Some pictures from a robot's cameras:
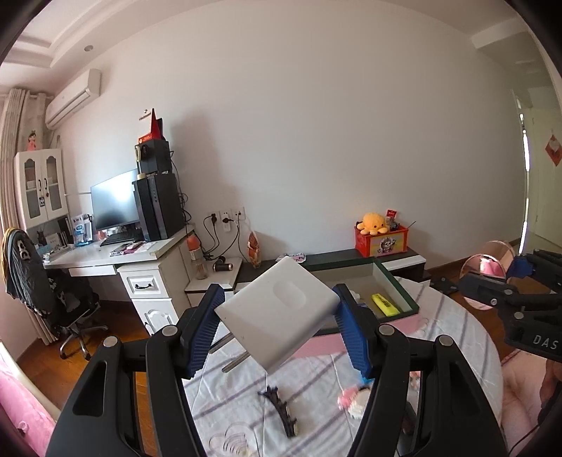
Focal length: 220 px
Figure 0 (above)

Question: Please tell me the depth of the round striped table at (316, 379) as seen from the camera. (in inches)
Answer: Around 10.4 in.

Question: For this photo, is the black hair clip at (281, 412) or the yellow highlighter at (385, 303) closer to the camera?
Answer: The black hair clip.

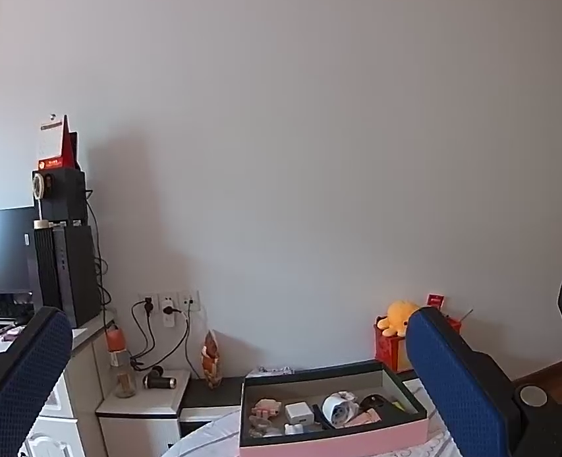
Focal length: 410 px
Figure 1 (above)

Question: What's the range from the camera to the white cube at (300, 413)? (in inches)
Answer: Around 25.6 in.

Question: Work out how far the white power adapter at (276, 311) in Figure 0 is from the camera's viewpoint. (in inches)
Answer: Around 3.9 in.

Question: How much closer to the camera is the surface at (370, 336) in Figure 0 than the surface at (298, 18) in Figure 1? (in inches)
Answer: 63.8 in.

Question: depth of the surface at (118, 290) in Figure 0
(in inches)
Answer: Around 64.5 in.

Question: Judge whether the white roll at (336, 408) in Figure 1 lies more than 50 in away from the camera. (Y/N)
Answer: N.

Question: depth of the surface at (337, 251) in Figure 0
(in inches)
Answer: Around 57.5 in.

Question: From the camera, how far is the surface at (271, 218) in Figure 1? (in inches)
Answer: Around 65.6 in.

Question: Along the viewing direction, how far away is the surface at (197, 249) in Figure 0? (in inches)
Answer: Around 46.8 in.

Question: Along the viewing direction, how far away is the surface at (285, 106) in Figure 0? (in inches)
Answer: Around 48.7 in.

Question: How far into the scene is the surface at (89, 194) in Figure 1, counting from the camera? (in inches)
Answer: Around 62.4 in.

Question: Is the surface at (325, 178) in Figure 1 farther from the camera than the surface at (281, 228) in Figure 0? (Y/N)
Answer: Y.

